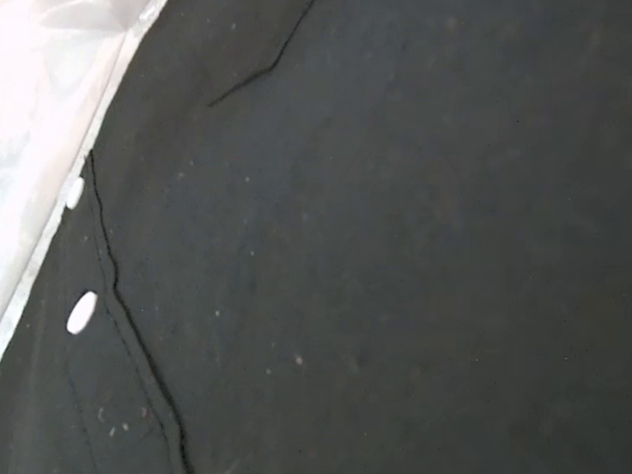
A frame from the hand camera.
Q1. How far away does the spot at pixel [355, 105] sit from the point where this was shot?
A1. About 11.0 cm.

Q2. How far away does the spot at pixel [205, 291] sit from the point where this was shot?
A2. About 12.1 cm.

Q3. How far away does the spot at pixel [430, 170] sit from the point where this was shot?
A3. About 9.0 cm.

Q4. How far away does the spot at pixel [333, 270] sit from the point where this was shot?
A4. About 9.7 cm.

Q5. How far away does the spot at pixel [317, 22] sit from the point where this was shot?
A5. About 13.1 cm.

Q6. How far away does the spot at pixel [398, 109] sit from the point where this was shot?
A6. About 10.1 cm.

